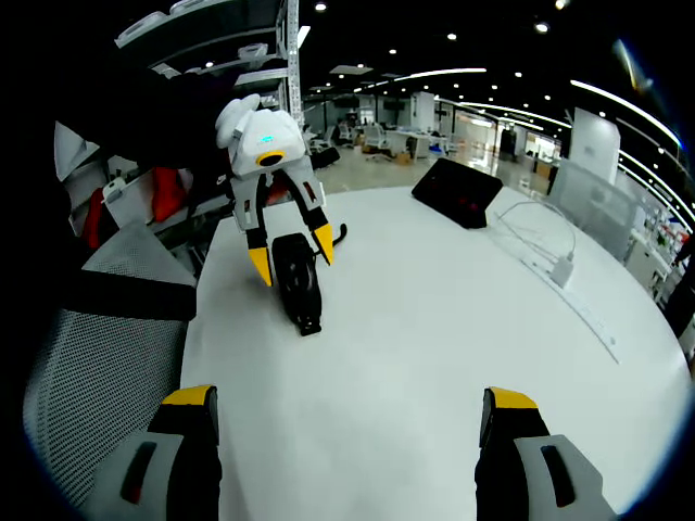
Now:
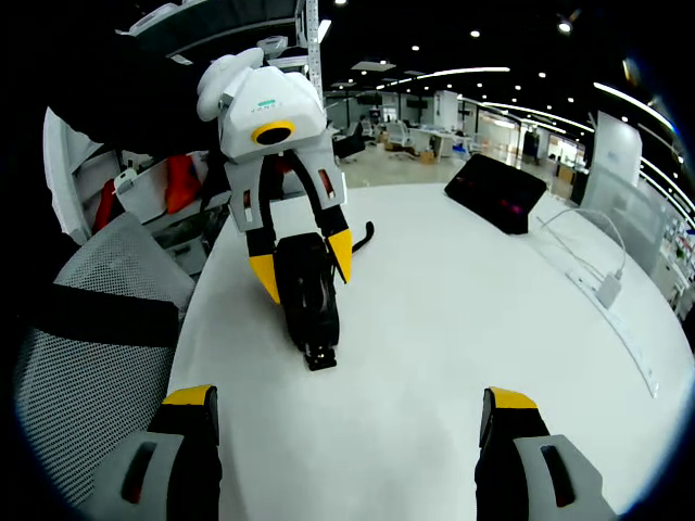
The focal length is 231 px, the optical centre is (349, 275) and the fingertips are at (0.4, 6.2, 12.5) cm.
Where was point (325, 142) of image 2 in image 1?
[306, 161]
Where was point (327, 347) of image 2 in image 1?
[314, 316]
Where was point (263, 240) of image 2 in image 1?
[258, 237]
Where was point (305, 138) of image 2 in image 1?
[292, 160]
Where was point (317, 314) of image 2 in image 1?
[305, 291]
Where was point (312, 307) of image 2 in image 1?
[301, 286]
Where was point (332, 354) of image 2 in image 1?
[318, 321]
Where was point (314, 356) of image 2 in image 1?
[304, 323]
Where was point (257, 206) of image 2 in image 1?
[255, 211]
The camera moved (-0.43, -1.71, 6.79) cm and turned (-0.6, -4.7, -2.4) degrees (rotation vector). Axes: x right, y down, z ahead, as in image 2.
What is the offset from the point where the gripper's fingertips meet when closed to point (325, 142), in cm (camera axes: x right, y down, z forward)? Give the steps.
Same point in image 1: (306, 161)
Lens distortion: too large to triangulate
Estimated depth ~ 16.2 cm
Right of the camera ~ -2.0 cm
Down from the camera ~ -10.7 cm
Offset = (right, down, depth) - fingertips = (-2.0, -10.7, 16.2) - (0.4, 6.2, 12.5) = (-2.4, -16.9, 3.7) cm
If I closed now, would that point be between the fingertips? no
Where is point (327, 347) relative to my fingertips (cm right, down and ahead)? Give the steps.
Same point in image 1: (314, 316)
Lens distortion: small
Without the rotation = (314, 316) rotated by (0.6, 4.7, 2.4) degrees = (332, 312)
Parallax in y = 312 - 347 = -35 px
Pixels from centre = 312 - 275 = 37 px
Depth = (focal length * move down - pixels from centre * move ahead) / parallax = (231 * (-1.71) - 37 * 6.79) / (-35) = (-395.01 - 251.23) / (-35) = -646.24 / (-35) = 18.5 cm
Right of the camera = (x - centre x) * depth / focal length = (327 - 349) * 18.5 / 231 = -1.8 cm
Down from the camera = (y - centre y) * depth / focal length = (347 - 275) * 18.5 / 231 = 5.8 cm
Offset = (right, down, depth) - fingertips = (-1.8, 5.8, 18.5) - (0.4, 6.2, 12.5) = (-2.2, -0.4, 6.0) cm
If I closed now, would that point be between the fingertips? no
